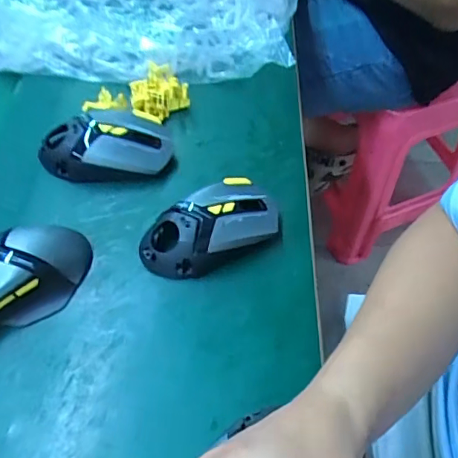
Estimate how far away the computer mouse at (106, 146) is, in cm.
43.5
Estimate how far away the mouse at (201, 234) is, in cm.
39.7
